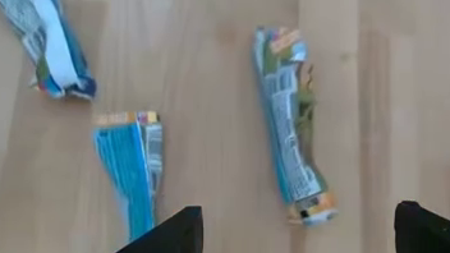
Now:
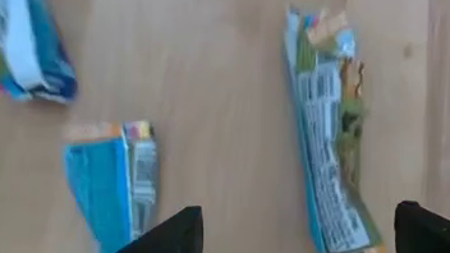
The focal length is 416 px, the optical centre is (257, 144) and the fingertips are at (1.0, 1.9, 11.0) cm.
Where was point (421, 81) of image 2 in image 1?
[354, 79]
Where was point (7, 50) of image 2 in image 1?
[48, 59]
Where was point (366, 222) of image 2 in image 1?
[318, 177]
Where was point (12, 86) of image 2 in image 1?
[52, 86]
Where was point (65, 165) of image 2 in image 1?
[96, 145]
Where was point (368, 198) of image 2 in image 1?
[319, 161]
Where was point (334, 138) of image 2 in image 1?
[293, 119]
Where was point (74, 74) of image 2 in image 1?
[93, 77]
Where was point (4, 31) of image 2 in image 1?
[44, 44]
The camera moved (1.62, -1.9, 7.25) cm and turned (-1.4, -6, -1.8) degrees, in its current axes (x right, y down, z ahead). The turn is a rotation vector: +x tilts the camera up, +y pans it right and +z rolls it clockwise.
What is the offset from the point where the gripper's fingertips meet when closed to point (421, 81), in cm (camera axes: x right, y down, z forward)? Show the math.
Match in image 1: (354, 79)
Lens distortion: small
Corrected for the turn = (354, 79) rotated by (1.4, 6, 1.8) degrees = (404, 70)
Shift in x = 404 - 421 = -17 px
Pixels from centre = 404 - 257 = 147 px
Depth = (focal length * move right - pixels from centre * move ahead) / shift = (416 * 1.62 - 147 * 7.25) / (-17) = (673.92 - 1065.75) / (-17) = -391.83 / (-17) = 23.0 cm
Right of the camera = (x - centre x) * depth / focal length = (421 - 257) * 23.0 / 416 = 9.1 cm
Down from the camera = (y - centre y) * depth / focal length = (81 - 144) * 23.0 / 416 = -3.5 cm
From the fingertips = (right, down, depth) - fingertips = (9.1, -3.5, 23.0) - (1.0, 1.9, 11.0) = (8.1, -5.4, 12.0) cm
Would the fingertips close on that exact spot? no
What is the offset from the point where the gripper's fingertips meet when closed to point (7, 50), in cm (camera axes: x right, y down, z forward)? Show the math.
Match in image 1: (48, 59)
Lens distortion: small
Corrected for the turn = (48, 59) rotated by (1.4, 6, 1.8) degrees = (102, 47)
Shift in x = 102 - 7 = 95 px
Pixels from centre = 102 - 257 = -155 px
Depth = (focal length * move right - pixels from centre * move ahead) / shift = (416 * 1.62 - (-155) * 7.25) / 95 = (673.92 - (-1123.75)) / 95 = 1797.67 / 95 = 18.9 cm
Right of the camera ≈ -11.6 cm
Down from the camera ≈ -4.3 cm
From the fingertips = (right, down, depth) - fingertips = (-11.6, -4.3, 18.9) - (1.0, 1.9, 11.0) = (-12.6, -6.2, 7.9) cm
Would the fingertips close on that exact spot? no
